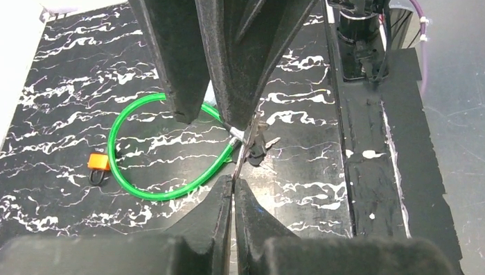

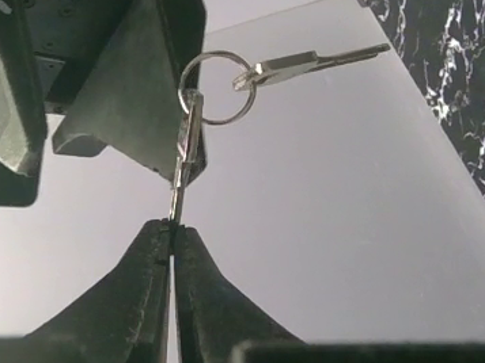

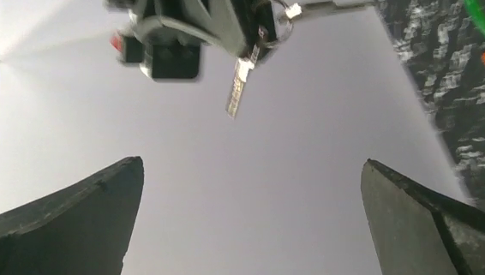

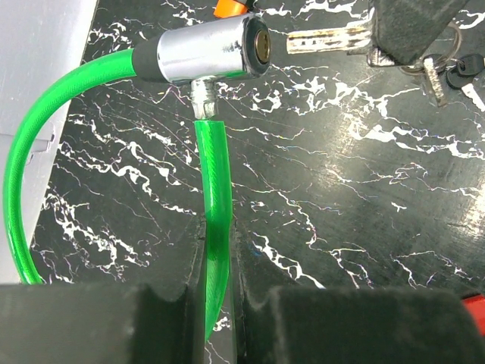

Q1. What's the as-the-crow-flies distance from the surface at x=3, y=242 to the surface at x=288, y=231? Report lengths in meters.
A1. 0.561

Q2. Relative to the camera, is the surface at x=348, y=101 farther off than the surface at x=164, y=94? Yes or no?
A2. no

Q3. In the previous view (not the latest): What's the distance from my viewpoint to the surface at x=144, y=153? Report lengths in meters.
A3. 0.821

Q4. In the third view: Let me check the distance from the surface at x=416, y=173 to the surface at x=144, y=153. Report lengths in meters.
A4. 0.563

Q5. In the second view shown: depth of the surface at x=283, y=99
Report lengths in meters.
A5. 0.930

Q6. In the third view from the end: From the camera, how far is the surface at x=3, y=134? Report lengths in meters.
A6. 0.140

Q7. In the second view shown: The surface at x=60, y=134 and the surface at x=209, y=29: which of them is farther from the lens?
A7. surface at x=209, y=29

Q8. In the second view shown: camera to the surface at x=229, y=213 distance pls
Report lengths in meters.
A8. 0.846

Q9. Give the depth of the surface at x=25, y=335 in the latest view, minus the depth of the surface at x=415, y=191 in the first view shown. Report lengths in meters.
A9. -0.373

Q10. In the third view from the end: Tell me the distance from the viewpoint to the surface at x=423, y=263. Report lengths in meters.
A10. 0.784

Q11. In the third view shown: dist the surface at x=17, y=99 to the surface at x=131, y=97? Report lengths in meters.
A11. 0.307

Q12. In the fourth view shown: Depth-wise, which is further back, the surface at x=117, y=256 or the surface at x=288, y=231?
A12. surface at x=117, y=256

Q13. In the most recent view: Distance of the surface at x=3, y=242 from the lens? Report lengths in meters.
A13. 0.610

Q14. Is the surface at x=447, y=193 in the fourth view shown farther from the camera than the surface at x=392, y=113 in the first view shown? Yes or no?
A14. no

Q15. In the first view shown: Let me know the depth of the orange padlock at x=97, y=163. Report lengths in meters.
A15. 0.534

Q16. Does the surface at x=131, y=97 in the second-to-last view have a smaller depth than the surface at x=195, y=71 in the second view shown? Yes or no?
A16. no

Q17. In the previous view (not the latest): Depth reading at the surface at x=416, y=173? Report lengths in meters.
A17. 0.712

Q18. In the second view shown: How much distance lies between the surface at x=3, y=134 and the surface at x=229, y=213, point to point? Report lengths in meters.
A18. 0.709

